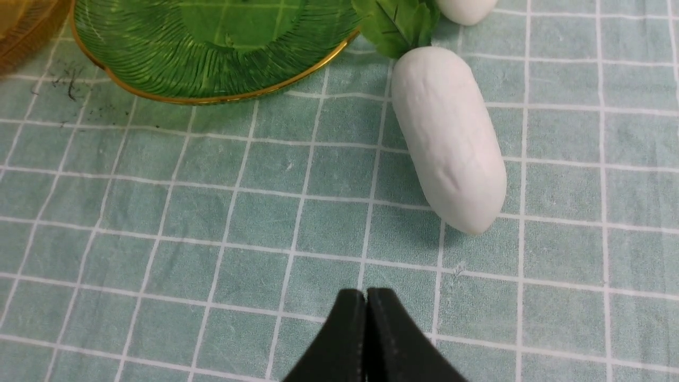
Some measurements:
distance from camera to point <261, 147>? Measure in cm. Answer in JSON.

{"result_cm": 34.6}

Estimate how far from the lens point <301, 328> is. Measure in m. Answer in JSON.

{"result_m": 0.298}

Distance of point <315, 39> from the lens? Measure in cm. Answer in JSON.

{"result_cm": 36.8}

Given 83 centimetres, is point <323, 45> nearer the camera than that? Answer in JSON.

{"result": true}

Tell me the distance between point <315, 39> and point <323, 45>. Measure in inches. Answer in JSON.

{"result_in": 0.4}

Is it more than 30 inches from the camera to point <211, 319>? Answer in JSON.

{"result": false}

